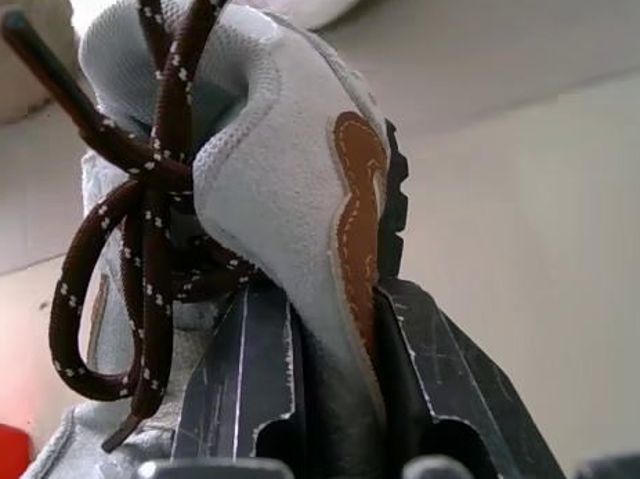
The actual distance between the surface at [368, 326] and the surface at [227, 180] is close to 3 centimetres.
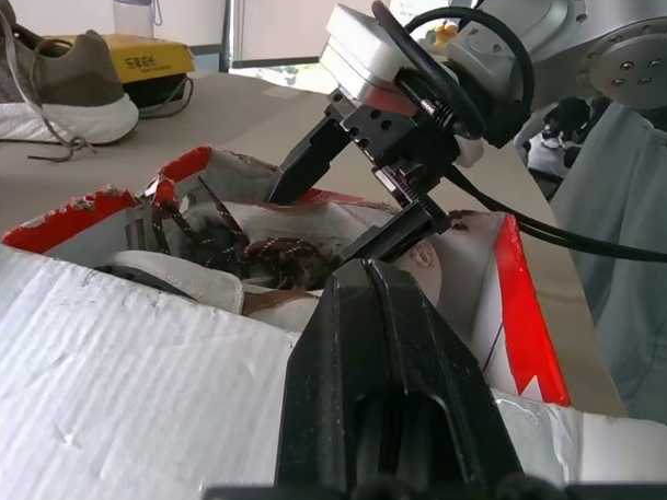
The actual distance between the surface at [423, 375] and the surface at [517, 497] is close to 2 centimetres.
